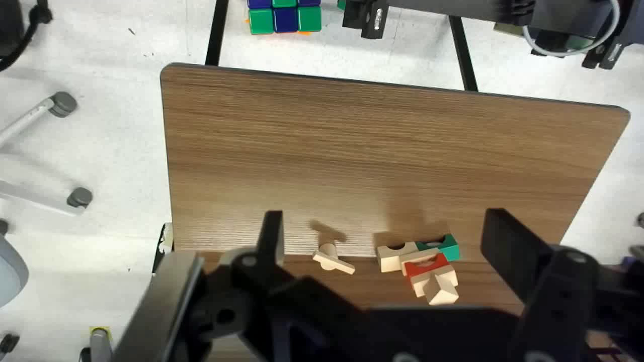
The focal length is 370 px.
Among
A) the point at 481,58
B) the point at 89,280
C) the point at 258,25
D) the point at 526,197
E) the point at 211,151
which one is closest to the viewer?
the point at 211,151

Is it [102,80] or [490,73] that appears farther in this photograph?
[490,73]

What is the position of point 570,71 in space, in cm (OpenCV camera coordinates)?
(82.0, -36.8, 122.7)

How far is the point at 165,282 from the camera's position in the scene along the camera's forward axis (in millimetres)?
100

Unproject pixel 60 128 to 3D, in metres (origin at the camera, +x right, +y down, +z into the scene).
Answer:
(-0.846, -0.173, 1.188)

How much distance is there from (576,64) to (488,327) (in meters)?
1.443

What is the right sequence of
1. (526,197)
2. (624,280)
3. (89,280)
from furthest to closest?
(89,280), (526,197), (624,280)

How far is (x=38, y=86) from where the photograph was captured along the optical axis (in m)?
1.109

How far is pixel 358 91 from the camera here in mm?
471

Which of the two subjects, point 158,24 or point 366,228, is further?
point 158,24

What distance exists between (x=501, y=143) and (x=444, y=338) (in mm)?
503

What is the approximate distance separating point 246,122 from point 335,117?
116 mm

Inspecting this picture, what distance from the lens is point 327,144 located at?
1.647 ft

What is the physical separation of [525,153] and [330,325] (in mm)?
543

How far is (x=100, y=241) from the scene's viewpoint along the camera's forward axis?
4.809ft

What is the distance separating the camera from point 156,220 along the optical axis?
1437 millimetres

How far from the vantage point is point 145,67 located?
3.660ft

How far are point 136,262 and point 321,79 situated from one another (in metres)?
1.416

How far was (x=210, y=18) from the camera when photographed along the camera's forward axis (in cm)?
106.0

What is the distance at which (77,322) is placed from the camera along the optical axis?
5.647 feet

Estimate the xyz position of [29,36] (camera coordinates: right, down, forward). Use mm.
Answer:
(-794, -395, 998)

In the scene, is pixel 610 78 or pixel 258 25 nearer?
pixel 258 25

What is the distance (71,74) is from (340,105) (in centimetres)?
102.4
